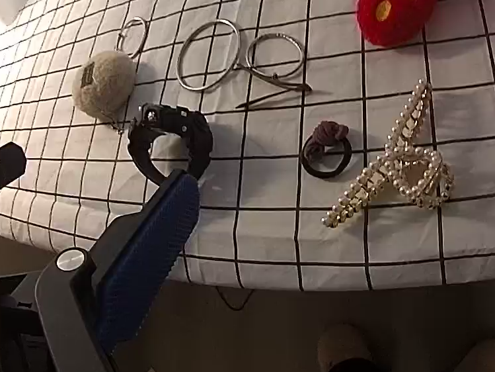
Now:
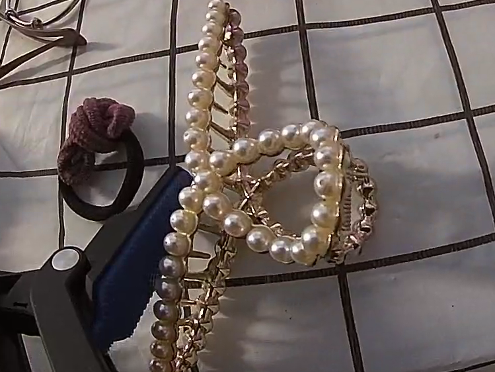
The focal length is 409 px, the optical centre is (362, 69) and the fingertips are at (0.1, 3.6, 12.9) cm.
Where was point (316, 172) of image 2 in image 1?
[426, 167]
